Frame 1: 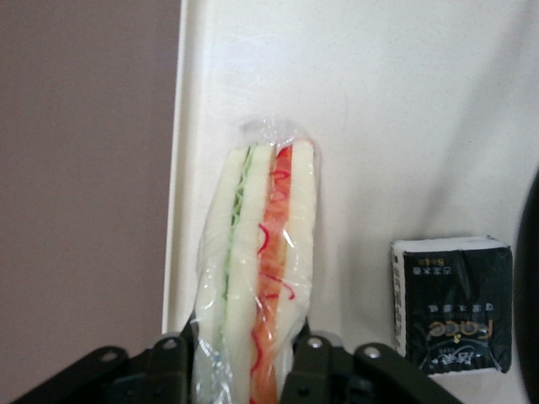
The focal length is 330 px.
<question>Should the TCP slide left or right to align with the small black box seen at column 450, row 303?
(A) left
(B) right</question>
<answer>(B) right</answer>
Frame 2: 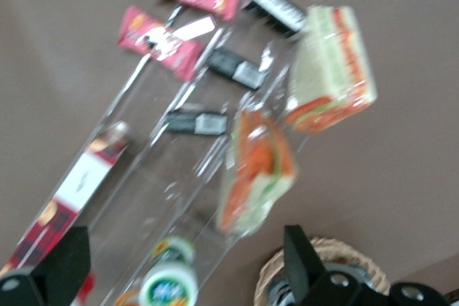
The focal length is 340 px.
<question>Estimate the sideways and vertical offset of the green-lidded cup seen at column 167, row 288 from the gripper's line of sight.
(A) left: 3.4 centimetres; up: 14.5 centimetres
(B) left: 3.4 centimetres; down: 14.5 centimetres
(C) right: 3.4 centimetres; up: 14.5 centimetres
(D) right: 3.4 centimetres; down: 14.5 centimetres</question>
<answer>(B) left: 3.4 centimetres; down: 14.5 centimetres</answer>
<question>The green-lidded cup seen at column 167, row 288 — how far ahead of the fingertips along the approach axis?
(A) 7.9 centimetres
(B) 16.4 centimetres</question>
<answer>(B) 16.4 centimetres</answer>
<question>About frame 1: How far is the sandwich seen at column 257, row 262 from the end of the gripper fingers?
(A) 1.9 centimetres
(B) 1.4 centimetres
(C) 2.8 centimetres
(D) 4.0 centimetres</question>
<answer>(D) 4.0 centimetres</answer>
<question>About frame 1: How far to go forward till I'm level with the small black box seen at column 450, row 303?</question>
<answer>0.8 centimetres</answer>
